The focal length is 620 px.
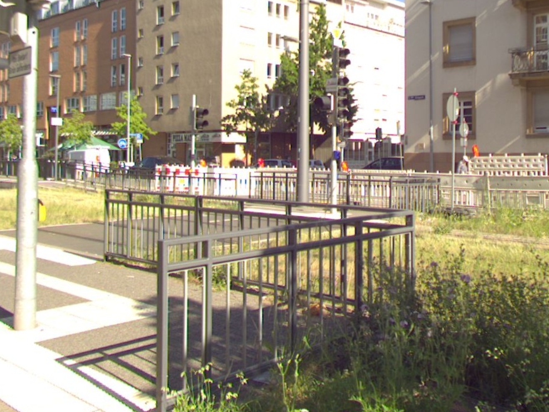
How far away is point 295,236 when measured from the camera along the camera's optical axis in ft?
35.1

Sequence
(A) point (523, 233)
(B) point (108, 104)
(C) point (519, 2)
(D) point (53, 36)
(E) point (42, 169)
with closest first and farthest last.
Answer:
(A) point (523, 233), (C) point (519, 2), (E) point (42, 169), (B) point (108, 104), (D) point (53, 36)

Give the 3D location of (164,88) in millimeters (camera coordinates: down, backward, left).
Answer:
(-10400, -56676, 9966)

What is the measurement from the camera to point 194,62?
175 feet

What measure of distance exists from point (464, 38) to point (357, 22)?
3960cm

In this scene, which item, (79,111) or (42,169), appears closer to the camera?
(42,169)

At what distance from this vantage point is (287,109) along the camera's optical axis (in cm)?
5458

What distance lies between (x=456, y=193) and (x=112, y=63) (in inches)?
2197

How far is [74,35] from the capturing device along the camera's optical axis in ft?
229

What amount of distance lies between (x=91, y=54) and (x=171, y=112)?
17167 mm

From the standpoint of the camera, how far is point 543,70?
2409cm

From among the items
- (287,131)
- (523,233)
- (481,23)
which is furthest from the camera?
(287,131)

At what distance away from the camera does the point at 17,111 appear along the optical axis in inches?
3196

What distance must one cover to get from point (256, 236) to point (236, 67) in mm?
42117

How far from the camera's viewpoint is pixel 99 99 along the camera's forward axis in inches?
2621

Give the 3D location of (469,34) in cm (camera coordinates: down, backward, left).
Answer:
(-730, -2629, -856)

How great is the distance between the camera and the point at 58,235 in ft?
38.7

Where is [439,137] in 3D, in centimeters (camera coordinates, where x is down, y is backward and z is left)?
(-299, -2755, -742)

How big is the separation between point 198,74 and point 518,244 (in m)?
45.7

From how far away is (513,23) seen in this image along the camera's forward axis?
24.6 m

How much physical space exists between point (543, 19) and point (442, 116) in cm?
576

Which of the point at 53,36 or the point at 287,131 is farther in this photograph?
the point at 53,36

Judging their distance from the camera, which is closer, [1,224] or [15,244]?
[15,244]
